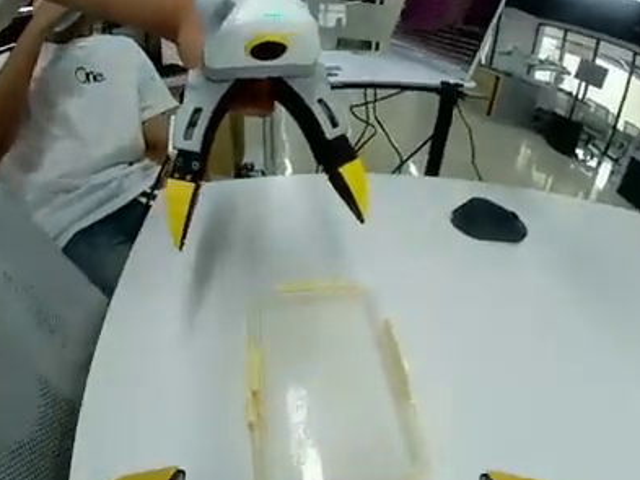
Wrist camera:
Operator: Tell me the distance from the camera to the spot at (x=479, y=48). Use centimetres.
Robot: Approx. 45.0 cm.
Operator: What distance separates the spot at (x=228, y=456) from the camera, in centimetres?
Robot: Approx. 18.1 cm.
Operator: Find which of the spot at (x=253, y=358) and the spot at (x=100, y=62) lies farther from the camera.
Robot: The spot at (x=100, y=62).
